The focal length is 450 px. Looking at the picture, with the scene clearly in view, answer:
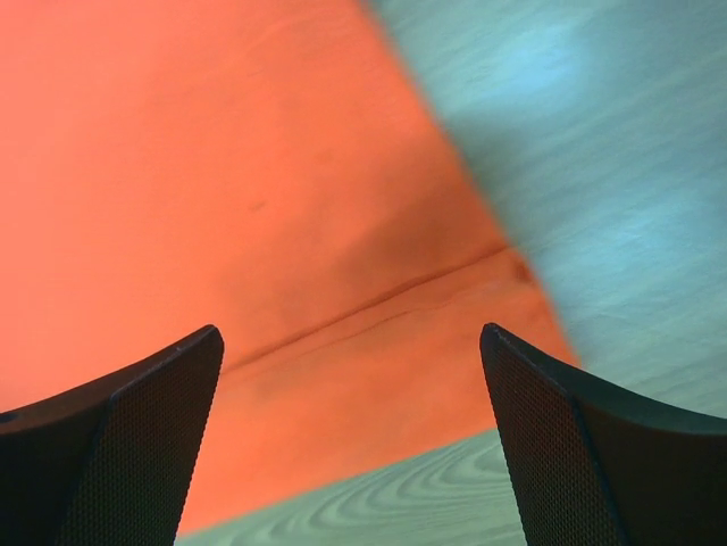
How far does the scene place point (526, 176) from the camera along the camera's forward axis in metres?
0.18

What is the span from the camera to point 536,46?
16.6cm

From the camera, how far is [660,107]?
16.2 centimetres

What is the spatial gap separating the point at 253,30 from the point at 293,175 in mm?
63

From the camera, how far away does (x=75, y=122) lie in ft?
0.73

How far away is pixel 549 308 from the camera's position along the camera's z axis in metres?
0.19

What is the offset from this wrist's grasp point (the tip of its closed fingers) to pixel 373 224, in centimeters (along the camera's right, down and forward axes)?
(0.9, -4.2, 5.2)

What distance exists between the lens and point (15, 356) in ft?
0.94

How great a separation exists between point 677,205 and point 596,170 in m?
0.03

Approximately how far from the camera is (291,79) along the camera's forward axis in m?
0.19

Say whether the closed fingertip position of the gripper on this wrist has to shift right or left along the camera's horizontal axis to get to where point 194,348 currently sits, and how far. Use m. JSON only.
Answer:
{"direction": "left", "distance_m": 0.043}

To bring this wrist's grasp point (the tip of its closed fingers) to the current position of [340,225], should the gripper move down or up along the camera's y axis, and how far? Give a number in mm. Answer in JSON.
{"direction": "up", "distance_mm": 42}

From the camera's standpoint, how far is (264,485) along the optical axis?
264mm

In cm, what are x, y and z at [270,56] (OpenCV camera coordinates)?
(-4.1, -9.4, 19.1)

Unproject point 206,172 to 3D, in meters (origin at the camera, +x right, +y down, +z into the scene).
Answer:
(-0.077, -0.050, 0.214)

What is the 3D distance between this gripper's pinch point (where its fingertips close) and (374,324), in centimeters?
6.8

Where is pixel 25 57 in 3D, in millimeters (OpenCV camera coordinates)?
(-170, -109, 220)

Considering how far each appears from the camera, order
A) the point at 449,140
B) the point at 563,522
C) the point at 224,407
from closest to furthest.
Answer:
the point at 563,522, the point at 449,140, the point at 224,407

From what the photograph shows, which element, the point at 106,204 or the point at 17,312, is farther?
the point at 17,312

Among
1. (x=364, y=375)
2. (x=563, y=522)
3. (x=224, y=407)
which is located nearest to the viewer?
(x=563, y=522)

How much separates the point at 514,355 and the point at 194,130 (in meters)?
0.18

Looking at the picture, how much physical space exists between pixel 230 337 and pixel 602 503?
20.1cm

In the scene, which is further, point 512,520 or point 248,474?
point 248,474

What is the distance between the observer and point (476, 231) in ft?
0.63

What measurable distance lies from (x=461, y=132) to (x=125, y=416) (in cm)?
15.3

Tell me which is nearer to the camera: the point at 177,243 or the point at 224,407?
the point at 177,243

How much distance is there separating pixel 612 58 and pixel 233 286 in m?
0.19
